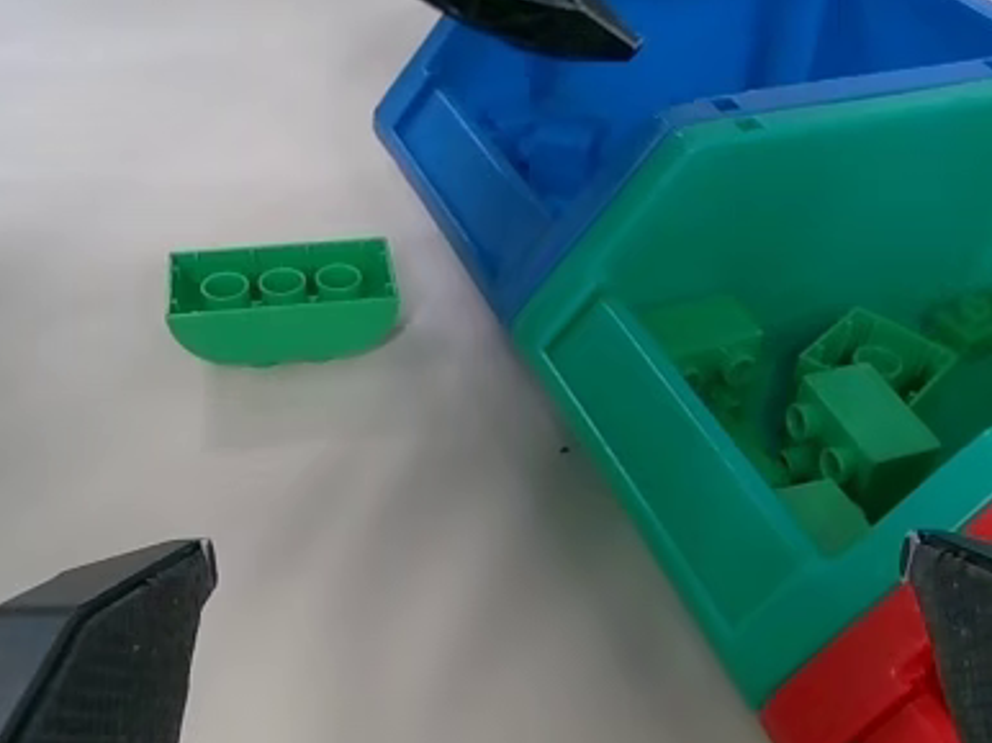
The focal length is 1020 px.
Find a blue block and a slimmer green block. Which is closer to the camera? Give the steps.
Blue block: pixel (749, 44), depth: about 35.5 cm
Slimmer green block: pixel (291, 302), depth: about 27.9 cm
Compare the depths: 27.9 < 35.5
Closer: slimmer green block
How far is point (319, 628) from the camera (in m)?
0.238
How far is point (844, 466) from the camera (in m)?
0.234
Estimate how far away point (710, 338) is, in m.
0.254
